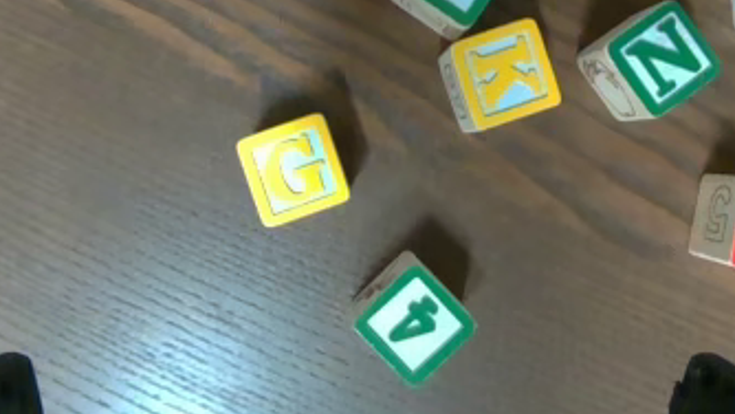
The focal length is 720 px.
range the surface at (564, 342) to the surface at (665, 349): 1.5in
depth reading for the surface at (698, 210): 10.5in
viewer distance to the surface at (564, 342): 10.6in
